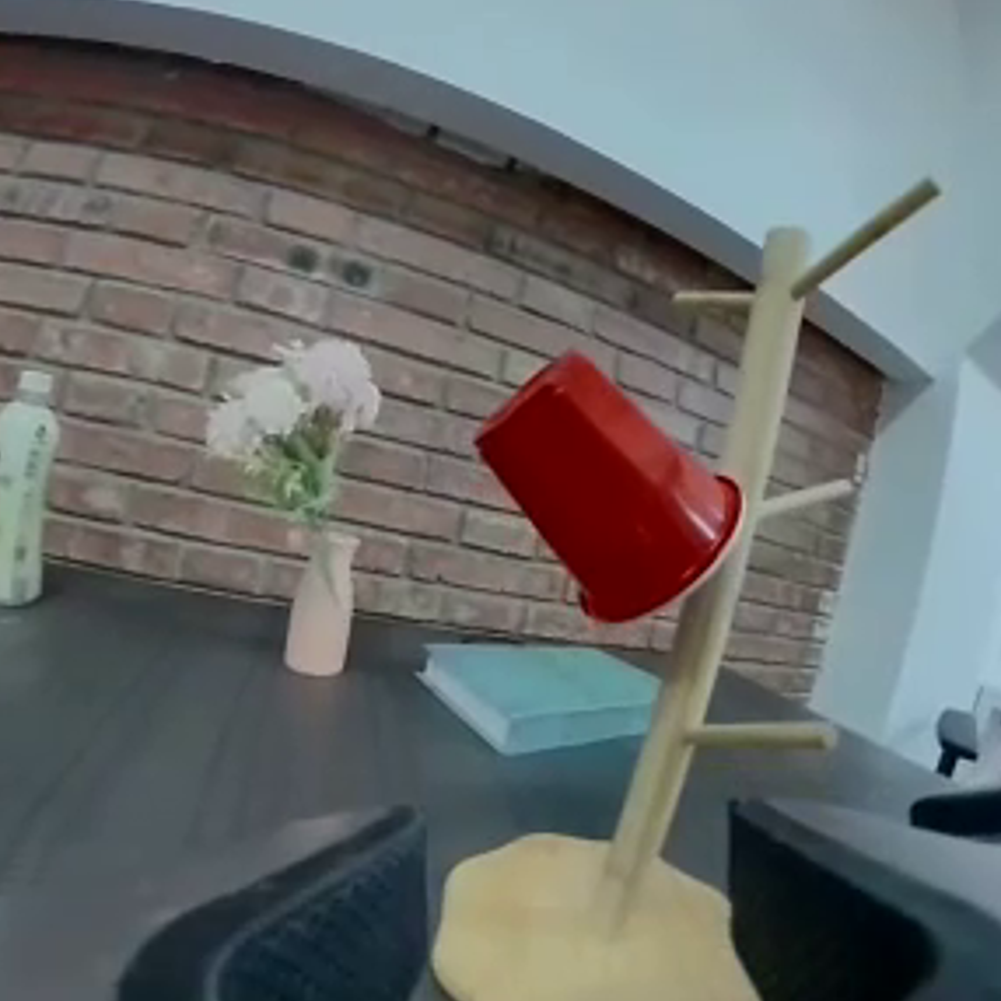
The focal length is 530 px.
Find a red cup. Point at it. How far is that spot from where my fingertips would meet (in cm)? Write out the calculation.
Where the fingertips would meet: pixel (607, 781), depth ≈ 11.0 cm
Red cup: pixel (617, 498), depth ≈ 16.0 cm
Forward = object depth - fingertip depth = 16.0 - 11.0 = 5.0 cm
Right of the fingertips ≈ 0.6 cm
Down from the fingertips ≈ -6.6 cm
Distance = √(forward² + right² + down²) = √(5.0² + 0.6² + (-6.6)²) = 8.3 cm
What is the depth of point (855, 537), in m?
1.070
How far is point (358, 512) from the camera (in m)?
0.670
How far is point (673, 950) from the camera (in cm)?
21.0
